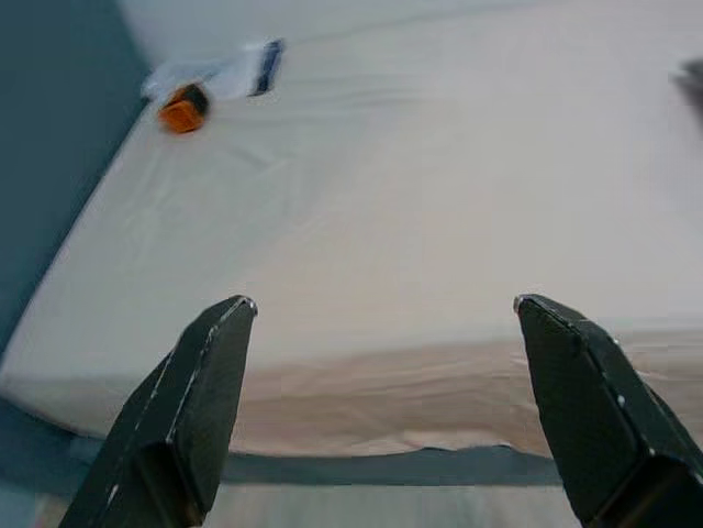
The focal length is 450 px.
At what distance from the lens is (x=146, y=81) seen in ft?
3.33

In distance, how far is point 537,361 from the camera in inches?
4.01

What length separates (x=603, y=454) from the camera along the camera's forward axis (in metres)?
0.07

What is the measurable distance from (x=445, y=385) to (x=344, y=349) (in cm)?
11.1

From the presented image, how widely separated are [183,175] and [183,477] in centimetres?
79.4

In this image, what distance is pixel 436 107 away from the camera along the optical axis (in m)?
0.76

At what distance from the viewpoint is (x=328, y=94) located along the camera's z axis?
2.777ft

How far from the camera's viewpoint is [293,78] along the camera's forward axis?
91.7 centimetres

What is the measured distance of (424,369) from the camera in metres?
0.44

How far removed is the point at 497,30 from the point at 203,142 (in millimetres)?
614

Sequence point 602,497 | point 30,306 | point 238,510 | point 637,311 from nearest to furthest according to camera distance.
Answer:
point 602,497 → point 637,311 → point 30,306 → point 238,510

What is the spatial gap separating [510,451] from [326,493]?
0.38m

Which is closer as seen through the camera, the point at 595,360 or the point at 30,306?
the point at 595,360

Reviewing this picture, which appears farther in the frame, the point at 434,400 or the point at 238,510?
the point at 238,510

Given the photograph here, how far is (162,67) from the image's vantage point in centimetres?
105.9

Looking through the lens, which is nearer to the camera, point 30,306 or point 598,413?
point 598,413

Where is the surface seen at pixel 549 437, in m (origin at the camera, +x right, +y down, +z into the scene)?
(0.041, 0.037, 0.094)

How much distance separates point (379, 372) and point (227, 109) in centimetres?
67.7

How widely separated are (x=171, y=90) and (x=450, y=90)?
615 millimetres

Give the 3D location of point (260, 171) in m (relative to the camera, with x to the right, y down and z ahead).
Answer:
(-0.160, -0.156, 0.754)

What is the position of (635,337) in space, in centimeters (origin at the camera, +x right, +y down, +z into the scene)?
(26.4, 7.0, 41.8)

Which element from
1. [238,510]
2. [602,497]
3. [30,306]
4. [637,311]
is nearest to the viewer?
[602,497]

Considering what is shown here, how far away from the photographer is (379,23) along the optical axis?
1.02 metres
